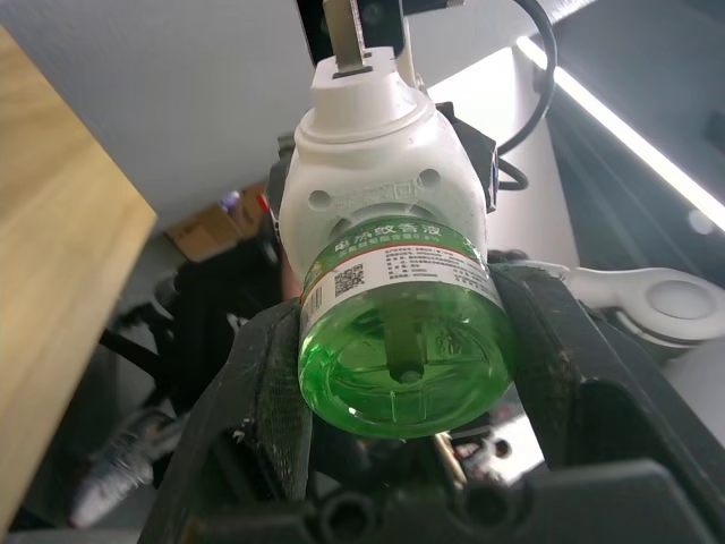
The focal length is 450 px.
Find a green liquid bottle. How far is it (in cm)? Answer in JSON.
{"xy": [406, 356], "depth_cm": 8.3}
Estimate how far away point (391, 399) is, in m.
0.091
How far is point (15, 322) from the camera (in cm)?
30.7
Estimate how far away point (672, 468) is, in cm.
6.0
